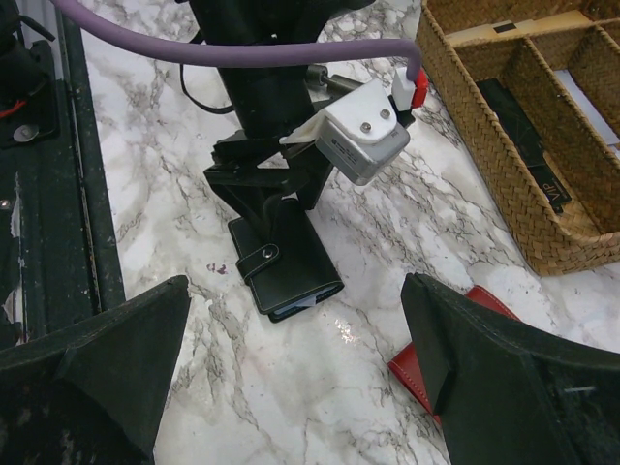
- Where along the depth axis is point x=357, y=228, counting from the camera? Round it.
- 15 in
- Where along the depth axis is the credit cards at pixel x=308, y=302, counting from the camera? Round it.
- 13 in
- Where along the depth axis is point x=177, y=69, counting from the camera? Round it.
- 20 in
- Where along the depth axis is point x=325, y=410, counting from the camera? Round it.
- 12 in
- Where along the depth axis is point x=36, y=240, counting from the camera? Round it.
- 15 in
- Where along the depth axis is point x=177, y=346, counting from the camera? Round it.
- 5 in
